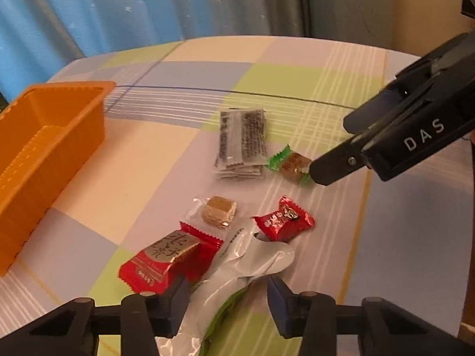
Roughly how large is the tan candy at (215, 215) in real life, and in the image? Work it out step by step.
Real size ≈ 2.3 cm
Edge pixels: (212, 226), (222, 197)
Size in pixels = √((222 − 212)² + (226 − 197)²) = 31 px
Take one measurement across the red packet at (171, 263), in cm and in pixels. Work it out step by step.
Real size ≈ 5.8 cm
Edge pixels: (130, 288), (207, 243)
Size in pixels = √((207 − 130)² + (288 − 243)²) = 89 px
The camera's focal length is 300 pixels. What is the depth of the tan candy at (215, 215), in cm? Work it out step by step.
Depth = focal length × real size ÷ size in pixels = 300 × 2.3 ÷ 31 = 22.3 cm
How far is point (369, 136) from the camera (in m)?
0.144
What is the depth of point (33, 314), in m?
0.206
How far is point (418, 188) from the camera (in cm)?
19.9
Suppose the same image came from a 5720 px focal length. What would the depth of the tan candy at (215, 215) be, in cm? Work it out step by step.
Depth = focal length × real size ÷ size in pixels = 5720 × 2.3 ÷ 31 = 424.4 cm
